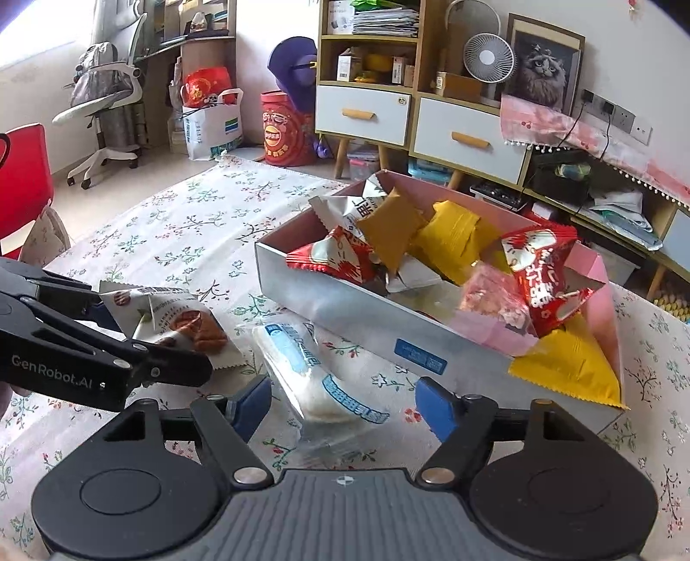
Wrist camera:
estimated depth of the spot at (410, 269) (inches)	8.1
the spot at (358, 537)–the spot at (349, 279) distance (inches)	6.0
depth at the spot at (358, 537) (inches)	1.6
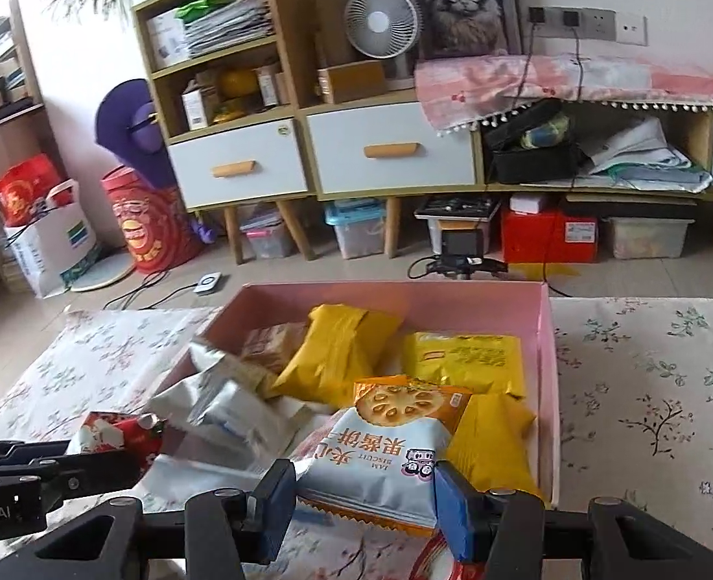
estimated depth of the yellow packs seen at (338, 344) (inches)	12.0
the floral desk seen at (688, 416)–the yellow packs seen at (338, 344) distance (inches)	9.4
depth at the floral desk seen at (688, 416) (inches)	10.0
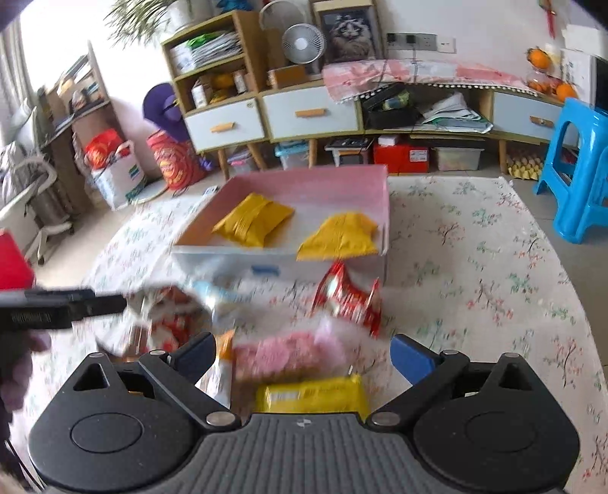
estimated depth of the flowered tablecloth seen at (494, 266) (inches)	10.5
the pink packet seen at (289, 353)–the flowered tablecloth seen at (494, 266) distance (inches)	9.5
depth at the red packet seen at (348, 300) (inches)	9.5
